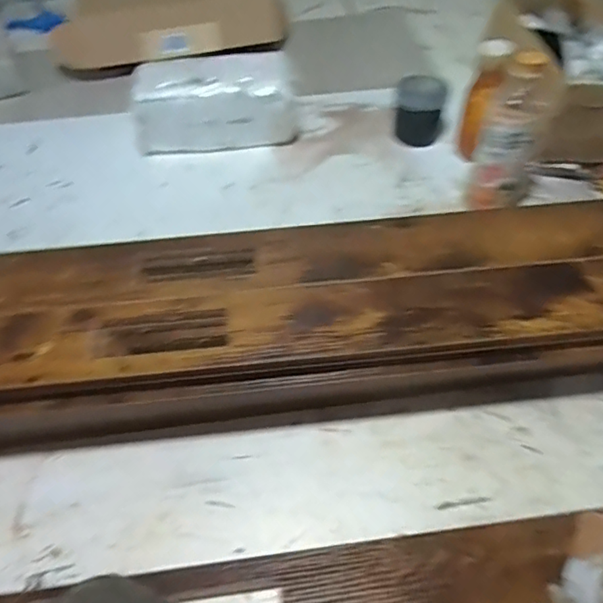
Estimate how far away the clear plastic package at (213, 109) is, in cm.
81.0
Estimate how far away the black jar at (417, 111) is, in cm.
82.2
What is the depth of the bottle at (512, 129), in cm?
65.6
